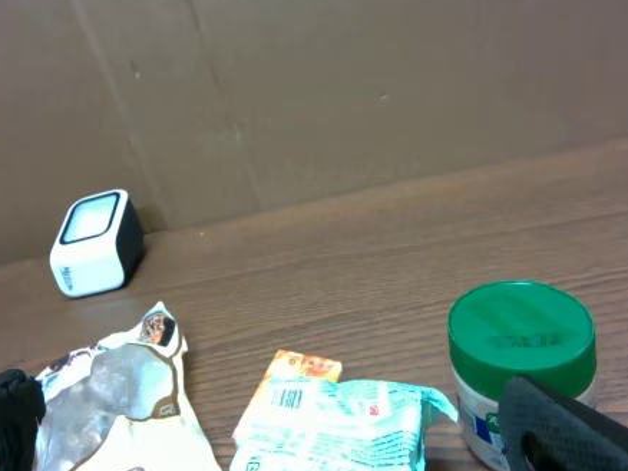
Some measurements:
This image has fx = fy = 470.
[INFO] the rounded white scanner at (96, 254) grasp width (inches): 4.5
[INFO] camera depth of the barcode at (287, 398) (inches): 11.0
